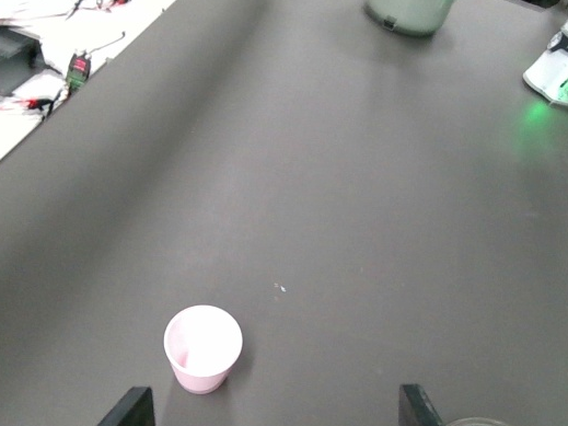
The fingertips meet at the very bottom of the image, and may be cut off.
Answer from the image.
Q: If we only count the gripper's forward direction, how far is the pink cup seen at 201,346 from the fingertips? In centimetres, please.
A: roughly 31.0 centimetres
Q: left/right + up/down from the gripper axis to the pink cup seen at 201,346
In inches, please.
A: 4.2 inches left, 2.7 inches down
